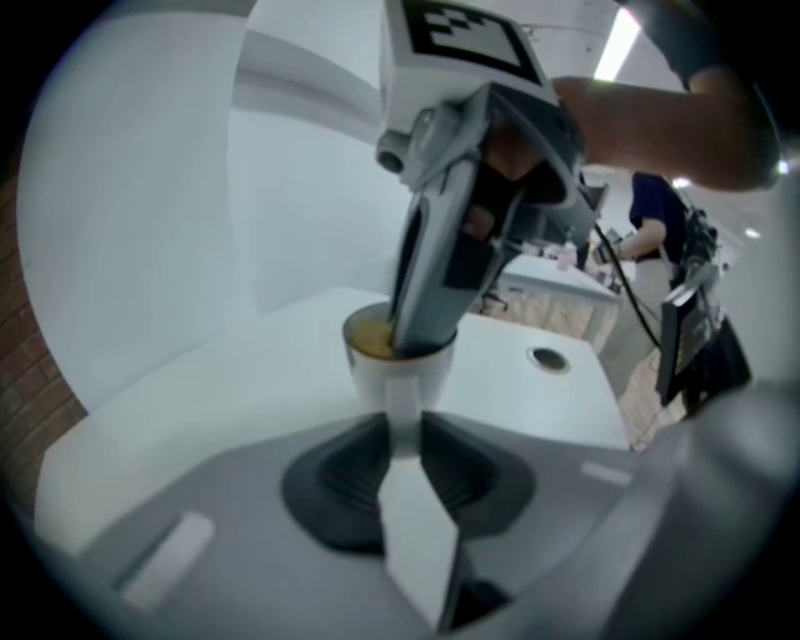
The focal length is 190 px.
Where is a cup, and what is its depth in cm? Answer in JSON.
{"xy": [379, 385], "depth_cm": 11.9}
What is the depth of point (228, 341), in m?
0.277
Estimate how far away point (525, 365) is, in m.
0.237
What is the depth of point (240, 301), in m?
0.327
